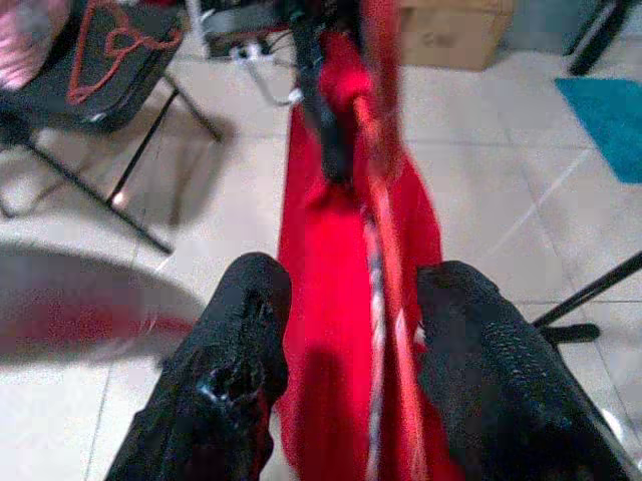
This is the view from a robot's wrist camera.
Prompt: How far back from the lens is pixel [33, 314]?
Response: 264 mm

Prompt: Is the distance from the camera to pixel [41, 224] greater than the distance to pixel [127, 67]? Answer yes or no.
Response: yes

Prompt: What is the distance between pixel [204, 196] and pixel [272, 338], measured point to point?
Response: 1036 mm

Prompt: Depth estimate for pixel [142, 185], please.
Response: 1069 mm

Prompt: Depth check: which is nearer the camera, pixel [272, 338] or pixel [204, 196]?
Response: pixel [272, 338]

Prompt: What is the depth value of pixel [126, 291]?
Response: 357 mm

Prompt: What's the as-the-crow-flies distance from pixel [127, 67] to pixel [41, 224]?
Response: 477 mm

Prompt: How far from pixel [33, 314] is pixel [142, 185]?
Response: 870 mm

